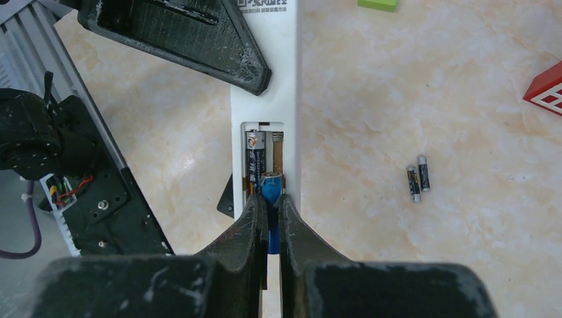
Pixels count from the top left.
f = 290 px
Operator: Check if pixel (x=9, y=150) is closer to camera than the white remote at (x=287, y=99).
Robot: No.
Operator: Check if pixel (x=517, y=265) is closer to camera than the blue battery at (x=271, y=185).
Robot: No.
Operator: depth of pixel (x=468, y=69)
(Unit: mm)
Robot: 358
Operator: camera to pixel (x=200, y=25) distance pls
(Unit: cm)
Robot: 13.3
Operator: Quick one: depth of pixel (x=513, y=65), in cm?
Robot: 35.0
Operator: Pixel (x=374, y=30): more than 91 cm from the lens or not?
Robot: No.
